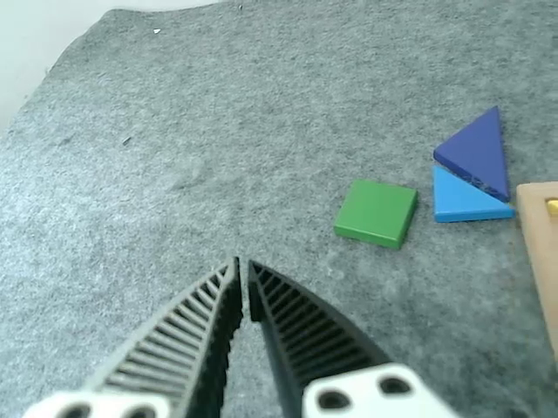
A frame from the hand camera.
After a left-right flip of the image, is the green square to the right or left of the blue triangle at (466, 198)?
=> Right
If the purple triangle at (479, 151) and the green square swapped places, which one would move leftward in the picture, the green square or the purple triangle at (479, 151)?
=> The purple triangle
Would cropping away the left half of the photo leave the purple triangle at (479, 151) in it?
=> Yes
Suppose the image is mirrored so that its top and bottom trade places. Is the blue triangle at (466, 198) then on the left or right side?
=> Right
